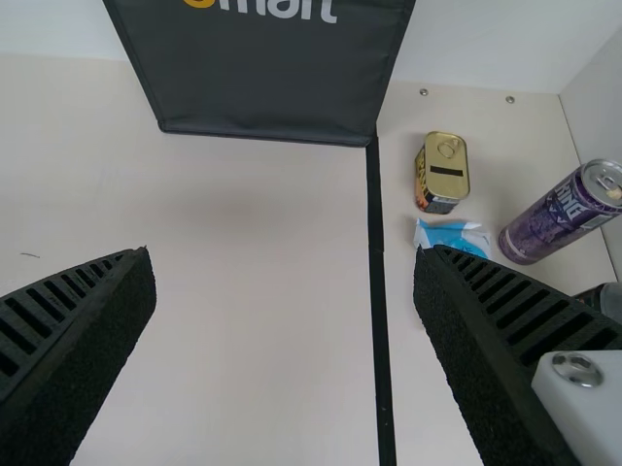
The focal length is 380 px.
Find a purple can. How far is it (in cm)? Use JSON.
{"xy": [586, 199], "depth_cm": 35.4}
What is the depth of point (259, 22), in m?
0.38
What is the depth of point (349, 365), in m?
0.41
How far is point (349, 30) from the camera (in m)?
0.38
